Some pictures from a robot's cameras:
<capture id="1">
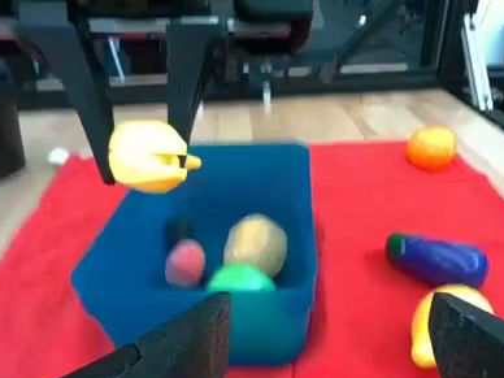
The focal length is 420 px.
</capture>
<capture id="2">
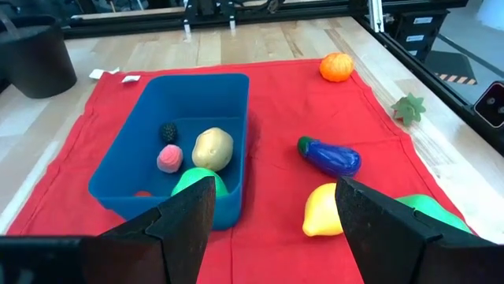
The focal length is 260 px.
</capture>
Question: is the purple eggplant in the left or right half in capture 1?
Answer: Right

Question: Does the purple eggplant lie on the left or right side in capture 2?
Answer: Right

